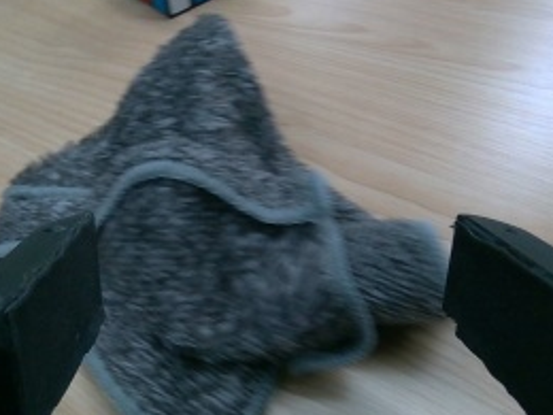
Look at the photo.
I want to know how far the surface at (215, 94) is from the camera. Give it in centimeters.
Somewhere near 16.0 centimeters.
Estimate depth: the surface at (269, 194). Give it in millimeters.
Close to 146 millimeters.
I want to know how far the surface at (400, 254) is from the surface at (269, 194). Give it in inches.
It comes to 1.7 inches.
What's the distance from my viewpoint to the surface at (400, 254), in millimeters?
It's about 145 millimeters away.
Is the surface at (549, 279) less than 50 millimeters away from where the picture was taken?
no
